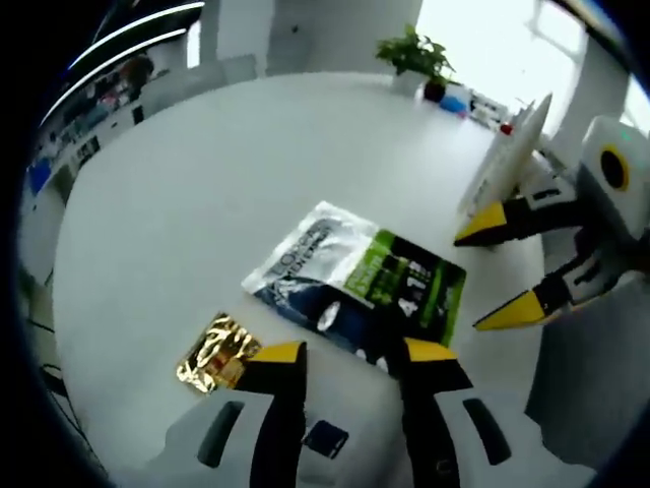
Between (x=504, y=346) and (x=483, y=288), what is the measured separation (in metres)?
0.062

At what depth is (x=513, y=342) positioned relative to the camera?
146 millimetres

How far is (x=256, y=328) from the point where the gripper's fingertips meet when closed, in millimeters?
59

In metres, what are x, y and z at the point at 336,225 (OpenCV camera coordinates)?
(-0.008, -0.023, 0.199)

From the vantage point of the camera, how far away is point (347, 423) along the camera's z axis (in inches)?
4.04

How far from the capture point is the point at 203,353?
0.370ft

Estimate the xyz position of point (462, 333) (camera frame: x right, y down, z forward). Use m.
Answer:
(0.096, 0.068, 0.148)

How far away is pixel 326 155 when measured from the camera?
0.913ft

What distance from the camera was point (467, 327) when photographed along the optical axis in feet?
0.498

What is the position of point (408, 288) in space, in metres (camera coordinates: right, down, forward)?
(0.051, 0.031, 0.168)

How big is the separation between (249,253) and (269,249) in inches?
0.71

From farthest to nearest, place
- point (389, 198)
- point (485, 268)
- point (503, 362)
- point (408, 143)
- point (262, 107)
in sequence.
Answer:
1. point (262, 107)
2. point (408, 143)
3. point (389, 198)
4. point (485, 268)
5. point (503, 362)

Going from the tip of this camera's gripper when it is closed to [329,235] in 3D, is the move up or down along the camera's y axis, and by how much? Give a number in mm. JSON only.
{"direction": "up", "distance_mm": 64}

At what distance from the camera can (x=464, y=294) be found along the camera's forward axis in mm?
172

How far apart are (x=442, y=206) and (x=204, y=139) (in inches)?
15.74

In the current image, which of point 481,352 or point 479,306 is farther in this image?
point 479,306

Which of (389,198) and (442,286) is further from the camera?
(389,198)

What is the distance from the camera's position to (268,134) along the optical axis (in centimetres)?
30.5

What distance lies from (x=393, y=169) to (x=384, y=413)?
28.0cm

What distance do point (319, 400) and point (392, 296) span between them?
0.093 m

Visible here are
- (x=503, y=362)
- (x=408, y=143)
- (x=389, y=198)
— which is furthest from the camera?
(x=408, y=143)

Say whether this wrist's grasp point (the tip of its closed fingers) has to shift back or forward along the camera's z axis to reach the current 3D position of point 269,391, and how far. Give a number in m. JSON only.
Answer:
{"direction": "back", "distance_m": 0.065}

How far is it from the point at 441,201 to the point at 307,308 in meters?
0.209

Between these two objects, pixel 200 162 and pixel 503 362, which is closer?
pixel 503 362

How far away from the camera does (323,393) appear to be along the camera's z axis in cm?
11.3

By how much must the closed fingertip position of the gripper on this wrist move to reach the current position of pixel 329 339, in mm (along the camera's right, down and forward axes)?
(-8, 9, 12)

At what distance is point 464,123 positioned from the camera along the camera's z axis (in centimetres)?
64.6
